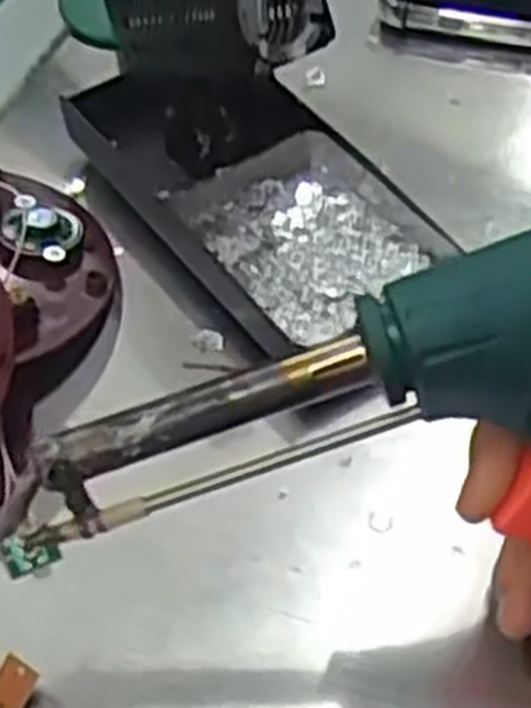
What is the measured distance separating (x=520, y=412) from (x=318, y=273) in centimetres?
15.9

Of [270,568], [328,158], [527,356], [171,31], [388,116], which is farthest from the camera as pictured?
[388,116]

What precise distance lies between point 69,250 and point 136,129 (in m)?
0.074

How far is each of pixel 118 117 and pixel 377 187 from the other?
0.375 feet

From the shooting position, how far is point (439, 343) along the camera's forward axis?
23.7cm

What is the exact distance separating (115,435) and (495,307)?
91mm

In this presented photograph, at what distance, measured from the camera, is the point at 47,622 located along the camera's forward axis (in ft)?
1.057

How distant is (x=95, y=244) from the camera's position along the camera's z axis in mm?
416

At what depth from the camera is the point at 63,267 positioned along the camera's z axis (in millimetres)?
400

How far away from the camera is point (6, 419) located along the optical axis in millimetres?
350

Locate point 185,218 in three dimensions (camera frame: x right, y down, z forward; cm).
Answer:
(-2.9, -4.9, 40.8)

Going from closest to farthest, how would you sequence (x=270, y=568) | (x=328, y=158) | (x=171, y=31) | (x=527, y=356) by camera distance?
1. (x=527, y=356)
2. (x=270, y=568)
3. (x=171, y=31)
4. (x=328, y=158)

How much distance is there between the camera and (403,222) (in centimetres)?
40.2

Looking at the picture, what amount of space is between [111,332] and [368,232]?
10.3 cm

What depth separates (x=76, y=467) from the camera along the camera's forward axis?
0.251 meters

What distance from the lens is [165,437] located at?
0.250m

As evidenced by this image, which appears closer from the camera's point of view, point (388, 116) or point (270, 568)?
point (270, 568)

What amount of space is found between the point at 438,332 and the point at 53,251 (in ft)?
0.655

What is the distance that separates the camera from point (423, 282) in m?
0.242

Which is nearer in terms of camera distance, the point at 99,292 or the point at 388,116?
the point at 99,292

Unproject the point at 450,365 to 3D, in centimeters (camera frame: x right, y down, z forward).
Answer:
(4.1, 0.3, 23.8)

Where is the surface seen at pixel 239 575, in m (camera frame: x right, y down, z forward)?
(-0.008, 0.069, 0.328)

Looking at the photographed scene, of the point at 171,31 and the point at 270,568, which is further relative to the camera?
the point at 171,31
